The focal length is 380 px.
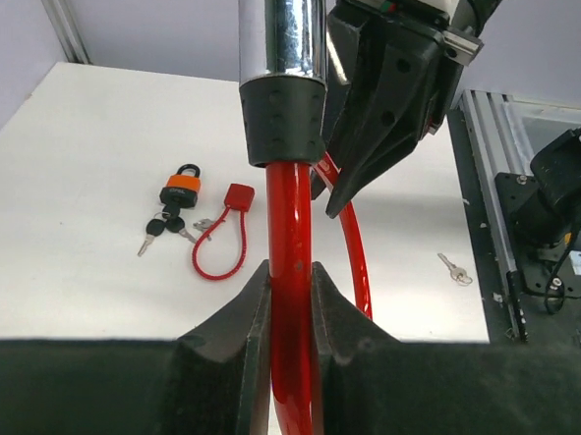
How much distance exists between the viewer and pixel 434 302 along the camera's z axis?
0.449 metres

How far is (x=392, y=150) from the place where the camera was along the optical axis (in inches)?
10.13

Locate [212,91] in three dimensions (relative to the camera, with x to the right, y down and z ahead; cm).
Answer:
(-13.4, -21.8, 66.7)

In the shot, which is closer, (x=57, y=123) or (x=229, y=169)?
(x=229, y=169)

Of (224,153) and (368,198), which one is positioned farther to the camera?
(224,153)

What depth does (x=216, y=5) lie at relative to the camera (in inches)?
25.04

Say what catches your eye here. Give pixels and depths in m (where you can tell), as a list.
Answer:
- orange padlock (180, 190): 0.503 m
- small red cable lock (224, 240)

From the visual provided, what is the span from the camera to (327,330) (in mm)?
81

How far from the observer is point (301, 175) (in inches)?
4.02

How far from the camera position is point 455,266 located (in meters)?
0.480

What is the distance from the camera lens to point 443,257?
486mm

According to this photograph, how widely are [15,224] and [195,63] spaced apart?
41.7 centimetres

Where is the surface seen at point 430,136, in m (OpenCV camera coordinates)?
(0.230, -0.133, 0.623)

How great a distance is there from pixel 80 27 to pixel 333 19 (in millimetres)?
686

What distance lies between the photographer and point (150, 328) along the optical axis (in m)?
0.416

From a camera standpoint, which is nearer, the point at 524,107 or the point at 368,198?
the point at 368,198

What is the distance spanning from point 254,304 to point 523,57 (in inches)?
29.49

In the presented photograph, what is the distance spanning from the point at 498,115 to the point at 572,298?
0.353 m
